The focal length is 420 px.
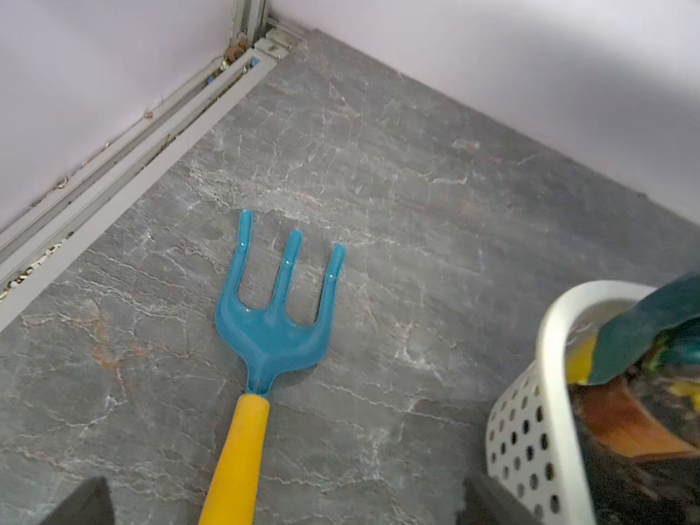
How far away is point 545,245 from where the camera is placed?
0.398 metres

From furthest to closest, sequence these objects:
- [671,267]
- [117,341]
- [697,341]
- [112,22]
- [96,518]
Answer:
[671,267]
[112,22]
[117,341]
[697,341]
[96,518]

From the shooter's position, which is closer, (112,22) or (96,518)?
(96,518)

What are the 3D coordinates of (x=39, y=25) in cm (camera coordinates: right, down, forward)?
(-19.9, -14.2, 24.0)

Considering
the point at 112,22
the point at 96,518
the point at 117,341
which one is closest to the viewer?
the point at 96,518

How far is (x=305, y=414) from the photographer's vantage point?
235 millimetres

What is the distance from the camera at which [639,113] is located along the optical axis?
0.467 meters

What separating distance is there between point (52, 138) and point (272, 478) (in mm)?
273

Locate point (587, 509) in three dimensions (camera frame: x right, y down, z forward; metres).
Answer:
(0.083, 0.083, 0.167)

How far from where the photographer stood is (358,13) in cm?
46.8

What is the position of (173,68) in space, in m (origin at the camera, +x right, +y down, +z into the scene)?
(-0.178, -0.182, 0.399)

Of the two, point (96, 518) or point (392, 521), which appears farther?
point (392, 521)

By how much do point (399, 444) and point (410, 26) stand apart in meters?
0.397

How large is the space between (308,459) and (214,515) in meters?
0.059

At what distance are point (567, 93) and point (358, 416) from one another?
39.2 cm

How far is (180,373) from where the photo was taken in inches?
8.71

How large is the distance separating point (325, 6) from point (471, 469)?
44.7cm

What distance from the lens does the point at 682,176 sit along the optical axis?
1.612 feet

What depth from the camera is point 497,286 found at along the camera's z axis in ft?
1.141

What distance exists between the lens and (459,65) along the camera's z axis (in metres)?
0.476

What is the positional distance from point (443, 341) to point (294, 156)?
180 mm

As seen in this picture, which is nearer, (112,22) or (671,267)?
(112,22)

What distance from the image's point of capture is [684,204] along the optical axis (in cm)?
50.7
